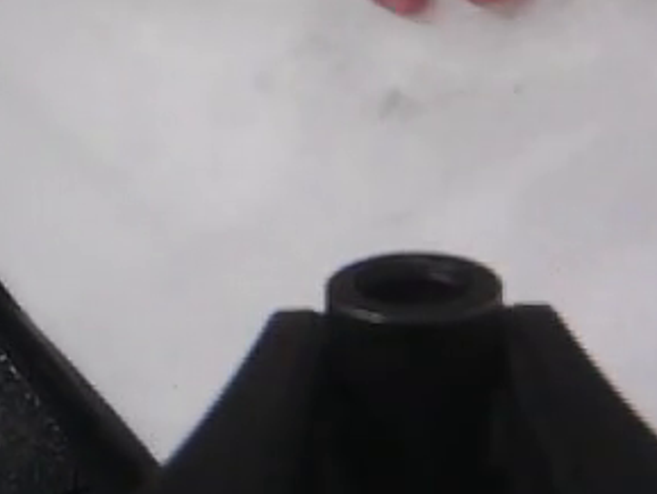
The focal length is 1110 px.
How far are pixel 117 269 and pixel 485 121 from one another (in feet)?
0.412

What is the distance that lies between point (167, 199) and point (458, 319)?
0.826 feet

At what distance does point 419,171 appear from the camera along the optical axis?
0.304 metres

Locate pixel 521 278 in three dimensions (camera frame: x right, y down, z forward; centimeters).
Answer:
(4.9, 0.8, 28.2)

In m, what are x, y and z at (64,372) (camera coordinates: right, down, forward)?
(-0.078, 0.036, 0.352)

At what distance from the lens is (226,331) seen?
32.6 cm

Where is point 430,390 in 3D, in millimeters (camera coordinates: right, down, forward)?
(9, 13, 105)

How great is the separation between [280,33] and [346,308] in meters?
0.242

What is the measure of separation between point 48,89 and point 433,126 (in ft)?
0.487

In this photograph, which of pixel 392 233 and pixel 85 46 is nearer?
pixel 392 233

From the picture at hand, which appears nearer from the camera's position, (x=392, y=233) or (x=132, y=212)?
(x=392, y=233)

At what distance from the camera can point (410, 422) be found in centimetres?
10.6

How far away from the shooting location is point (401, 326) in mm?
104

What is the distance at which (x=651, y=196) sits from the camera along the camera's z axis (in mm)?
269

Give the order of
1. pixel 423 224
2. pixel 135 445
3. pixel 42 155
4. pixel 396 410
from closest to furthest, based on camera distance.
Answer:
1. pixel 396 410
2. pixel 423 224
3. pixel 135 445
4. pixel 42 155

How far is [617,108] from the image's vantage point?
0.912ft

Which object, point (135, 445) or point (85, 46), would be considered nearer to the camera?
point (135, 445)

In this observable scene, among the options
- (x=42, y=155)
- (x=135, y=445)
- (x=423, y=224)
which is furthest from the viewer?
(x=42, y=155)

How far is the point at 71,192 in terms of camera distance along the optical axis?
36.8 cm

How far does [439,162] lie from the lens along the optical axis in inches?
11.86

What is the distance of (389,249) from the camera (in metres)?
0.303

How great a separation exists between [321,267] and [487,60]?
0.073m
